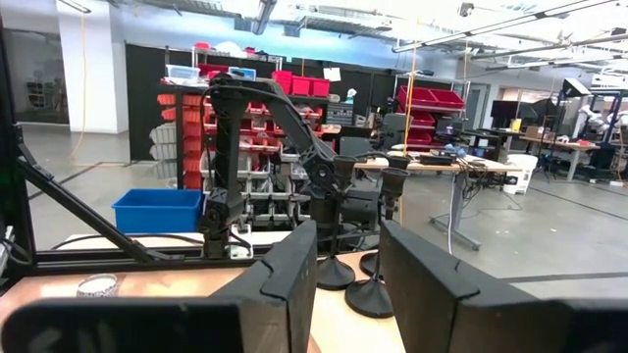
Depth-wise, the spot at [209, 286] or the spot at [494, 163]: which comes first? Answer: the spot at [209, 286]
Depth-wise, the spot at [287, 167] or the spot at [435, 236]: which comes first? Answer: the spot at [287, 167]
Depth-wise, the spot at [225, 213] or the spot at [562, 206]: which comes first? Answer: the spot at [225, 213]
